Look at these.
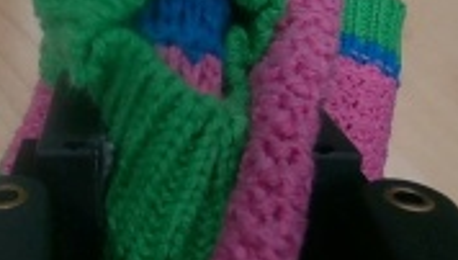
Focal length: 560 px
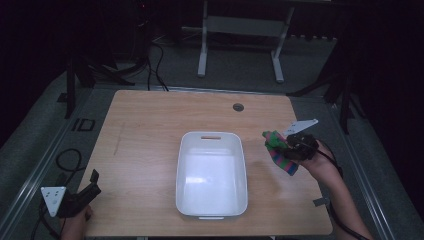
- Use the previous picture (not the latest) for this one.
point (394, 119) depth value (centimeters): 30.0
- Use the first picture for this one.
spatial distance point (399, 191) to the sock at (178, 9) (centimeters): 3.9
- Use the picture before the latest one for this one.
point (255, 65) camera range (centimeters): 8.7
